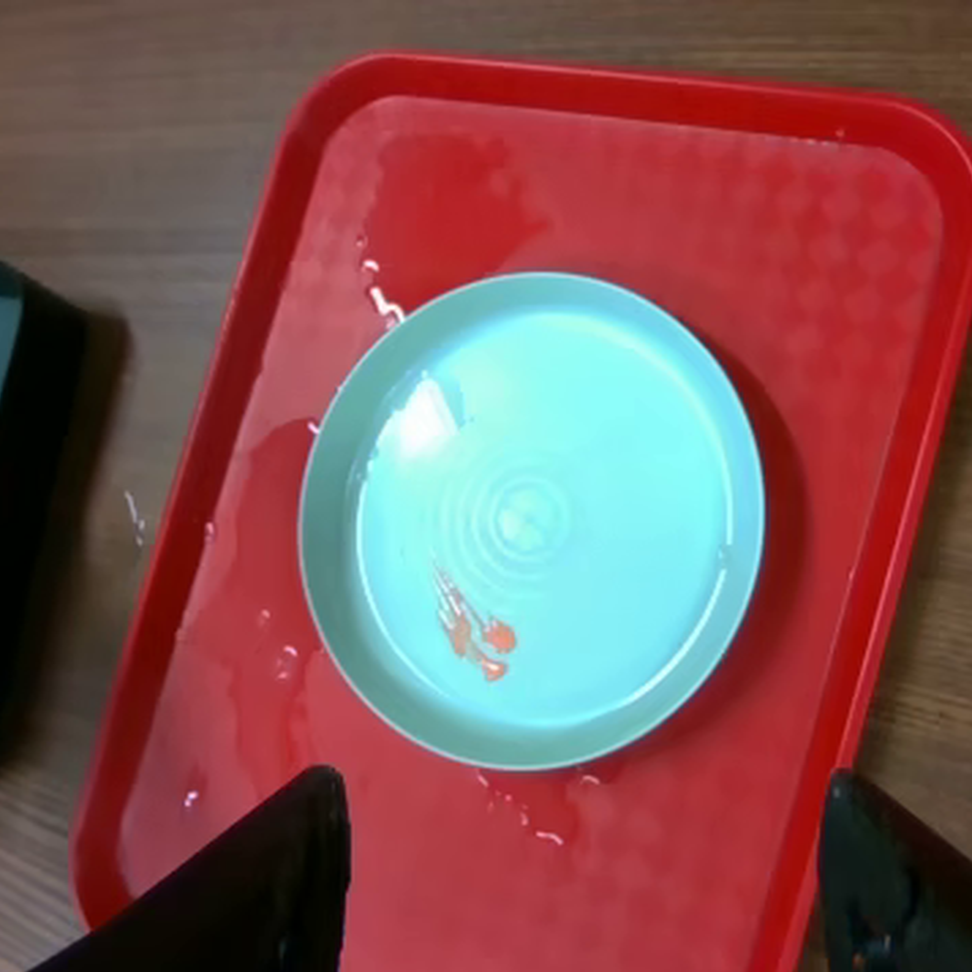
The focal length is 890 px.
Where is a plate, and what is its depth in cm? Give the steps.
Location: (532, 494)
Opposite edges: (532, 273), (532, 769)
Size in the image = 769 - 273 = 496 px
Physical size ~ 18.7 cm
Distance from the camera = focal length * physical size / size in the image = 890 * 18.7 / 496 = 33.6 cm
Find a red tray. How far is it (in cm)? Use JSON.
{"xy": [769, 202], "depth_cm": 33.1}
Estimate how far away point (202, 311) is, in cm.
41.5
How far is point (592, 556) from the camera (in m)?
0.33
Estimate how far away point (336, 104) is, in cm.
39.5
